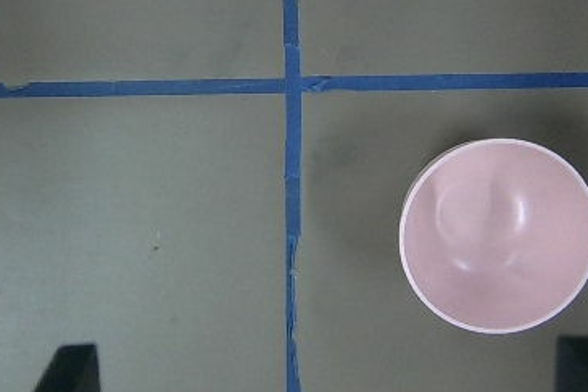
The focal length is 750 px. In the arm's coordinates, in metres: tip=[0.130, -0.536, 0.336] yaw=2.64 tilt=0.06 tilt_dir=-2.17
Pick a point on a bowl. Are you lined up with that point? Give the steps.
Bowl: pixel (498, 218)
Spot straight below the gripper: (288, 152)
Offset right in the picture ≈ 0.139 m
Offset up in the picture ≈ -0.047 m
Picture right, in the arm's axes = (cos(yaw), sin(yaw)) = (cos(2.64), sin(2.64)) = (-0.877, 0.481)
Picture up, in the arm's axes = (-sin(yaw), cos(yaw)) = (-0.481, -0.877)
Move = offset right × picture right + offset up × picture up = 0.139 × (-0.877, 0.481) + (-0.047) × (-0.481, -0.877) = (-0.099, 0.108) m
New position = tip + move = (0.130, -0.536) + (-0.099, 0.108) = (0.031, -0.428) m
Length of the move = √((-0.099)² + 0.108²) = 0.147 m
Lined up (within 0.02 m)? 0.147 ≥ 0.02, so no
